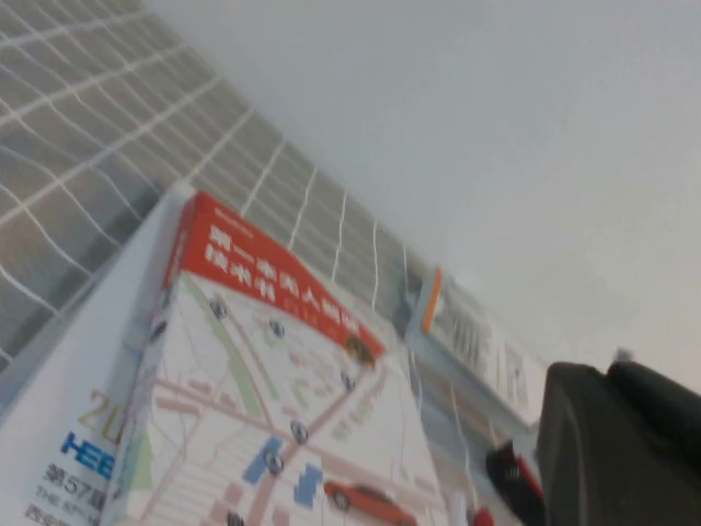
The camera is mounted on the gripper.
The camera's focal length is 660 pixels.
**camera to the map-covered book at column 262, row 373 distance pls
I need it in inches.**
12.5

**Depth of the point at column 227, row 212 from the viewer (inches)?**
16.3

**Compute the depth of the point at column 90, row 167 in camera coordinates. I need it in inches.**
15.8

**Could you figure out which of the point at column 658, row 395 and the point at column 496, row 235 is farther away?**
point at column 496, row 235

